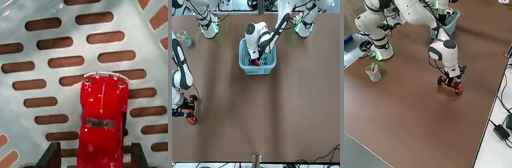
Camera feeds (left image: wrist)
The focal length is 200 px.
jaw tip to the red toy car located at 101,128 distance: 2 cm
